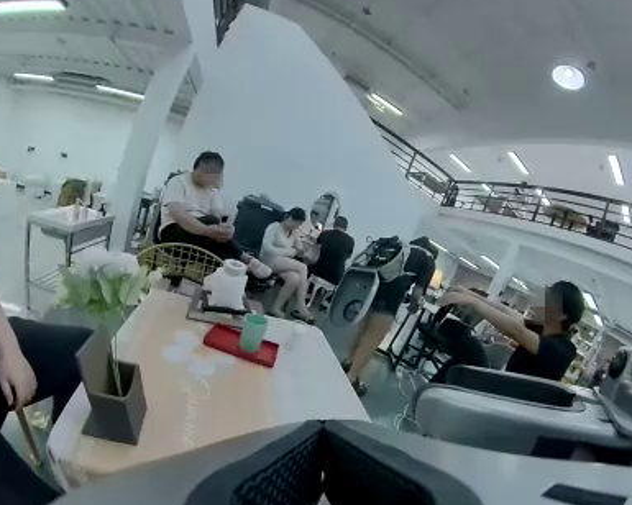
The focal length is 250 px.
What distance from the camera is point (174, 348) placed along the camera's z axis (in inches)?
19.79

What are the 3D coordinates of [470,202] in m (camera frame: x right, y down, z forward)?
(3.376, -1.209, 5.023)

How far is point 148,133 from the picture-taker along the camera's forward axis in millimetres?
2086

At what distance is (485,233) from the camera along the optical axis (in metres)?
4.62

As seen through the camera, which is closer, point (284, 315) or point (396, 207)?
point (284, 315)

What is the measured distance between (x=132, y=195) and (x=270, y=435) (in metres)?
2.77

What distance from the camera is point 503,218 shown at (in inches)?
170.87

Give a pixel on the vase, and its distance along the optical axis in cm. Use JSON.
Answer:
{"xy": [115, 399], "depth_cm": 22.9}

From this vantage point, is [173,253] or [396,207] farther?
[396,207]

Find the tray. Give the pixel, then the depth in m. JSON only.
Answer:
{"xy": [235, 348], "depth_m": 0.589}

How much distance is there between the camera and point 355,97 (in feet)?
12.03

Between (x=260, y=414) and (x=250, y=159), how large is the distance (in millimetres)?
3333

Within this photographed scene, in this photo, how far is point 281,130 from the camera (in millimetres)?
3345

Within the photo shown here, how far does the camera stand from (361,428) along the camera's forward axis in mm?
83

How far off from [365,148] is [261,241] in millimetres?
2346

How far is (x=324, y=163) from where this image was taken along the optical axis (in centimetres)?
368.0

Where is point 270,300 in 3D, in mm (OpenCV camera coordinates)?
(-520, 536, 2712)

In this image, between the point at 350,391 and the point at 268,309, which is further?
the point at 268,309

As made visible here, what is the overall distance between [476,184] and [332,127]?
3.46m
